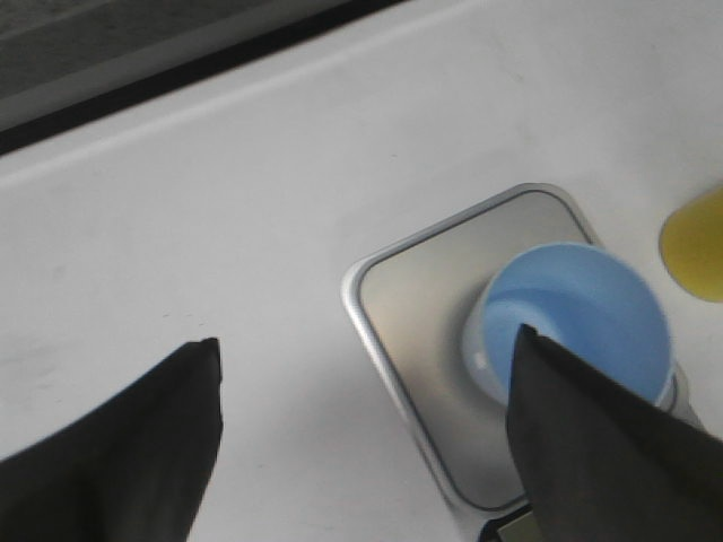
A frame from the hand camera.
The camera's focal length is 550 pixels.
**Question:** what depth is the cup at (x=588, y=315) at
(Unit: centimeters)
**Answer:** 25.5 centimeters

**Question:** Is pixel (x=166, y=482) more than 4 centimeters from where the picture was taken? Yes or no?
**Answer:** yes

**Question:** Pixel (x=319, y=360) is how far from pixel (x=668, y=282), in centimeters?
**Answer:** 21.9 centimeters

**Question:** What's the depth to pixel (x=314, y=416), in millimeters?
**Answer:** 315 millimeters

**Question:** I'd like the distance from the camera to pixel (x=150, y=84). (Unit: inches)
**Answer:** 14.1 inches

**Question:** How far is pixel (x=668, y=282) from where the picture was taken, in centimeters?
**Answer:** 34.5 centimeters

